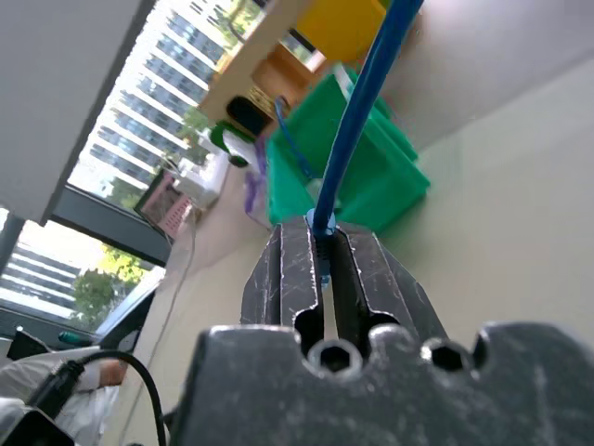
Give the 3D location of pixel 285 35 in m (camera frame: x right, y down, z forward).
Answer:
(-0.007, -0.193, 0.379)

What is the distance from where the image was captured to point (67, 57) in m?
0.70

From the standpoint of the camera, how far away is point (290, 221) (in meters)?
0.09

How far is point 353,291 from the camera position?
0.223 feet

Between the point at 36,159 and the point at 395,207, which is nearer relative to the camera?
the point at 395,207

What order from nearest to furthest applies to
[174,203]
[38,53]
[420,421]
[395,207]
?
1. [420,421]
2. [395,207]
3. [38,53]
4. [174,203]

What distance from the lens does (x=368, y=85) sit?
70mm

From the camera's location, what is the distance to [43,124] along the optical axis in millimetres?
784

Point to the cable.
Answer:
[357,122]

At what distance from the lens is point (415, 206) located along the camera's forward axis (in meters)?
0.26

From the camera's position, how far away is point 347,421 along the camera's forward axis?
0.134 ft

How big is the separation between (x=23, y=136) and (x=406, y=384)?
39.41 inches

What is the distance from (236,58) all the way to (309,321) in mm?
416

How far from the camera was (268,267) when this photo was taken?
72mm

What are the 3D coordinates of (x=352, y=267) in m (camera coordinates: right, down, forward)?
(0.012, 0.009, 0.073)

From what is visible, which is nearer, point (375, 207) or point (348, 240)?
point (348, 240)

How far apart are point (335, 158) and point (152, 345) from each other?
2.114 ft
